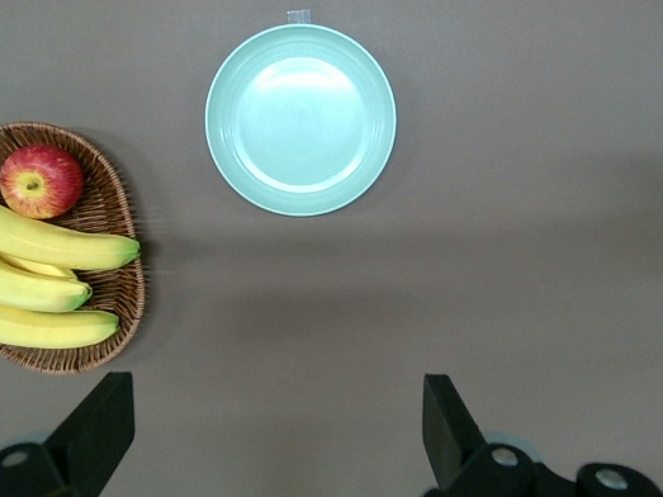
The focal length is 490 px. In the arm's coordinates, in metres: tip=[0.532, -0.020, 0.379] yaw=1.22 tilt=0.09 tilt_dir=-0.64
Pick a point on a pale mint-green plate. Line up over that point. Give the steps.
Pale mint-green plate: at (299, 107)
Where the gripper would land: (309, 197)
Offset right in the image: about -0.008 m
Offset up in the image: about 0.096 m
Image right, in the arm's axes = (cos(yaw), sin(yaw)) = (cos(1.22), sin(1.22)) = (0.344, 0.939)
Image up, in the arm's axes = (-sin(yaw), cos(yaw)) = (-0.939, 0.344)
Move = offset right * image right + offset up * image up = -0.008 * (0.344, 0.939) + 0.096 * (-0.939, 0.344) = (-0.093, 0.026) m
Target = tip + move = (0.532, -0.020) + (-0.093, 0.026) = (0.439, 0.006) m
Distance to move = sqrt((-0.093)^2 + 0.026^2) = 0.097 m
Lined up before moving (within 0.02 m)? 0.097 >= 0.02, so no
